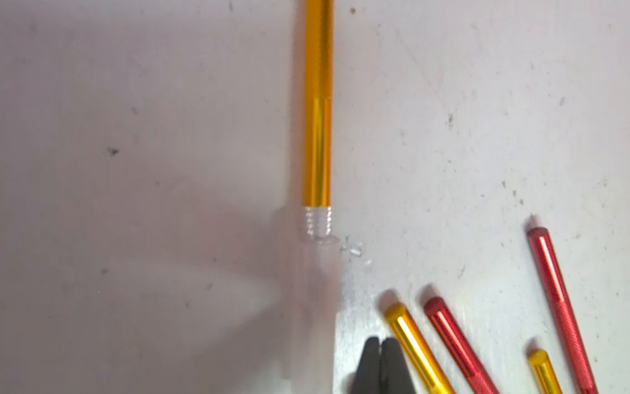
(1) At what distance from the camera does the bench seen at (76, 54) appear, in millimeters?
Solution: ~88 mm.
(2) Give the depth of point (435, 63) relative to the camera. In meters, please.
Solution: ~0.11 m.
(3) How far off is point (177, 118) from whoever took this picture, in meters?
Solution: ~0.10 m.
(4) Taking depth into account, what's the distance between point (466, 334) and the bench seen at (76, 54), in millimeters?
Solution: ~136 mm.
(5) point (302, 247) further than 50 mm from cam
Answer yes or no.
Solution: Yes.
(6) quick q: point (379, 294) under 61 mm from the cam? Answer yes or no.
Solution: No.
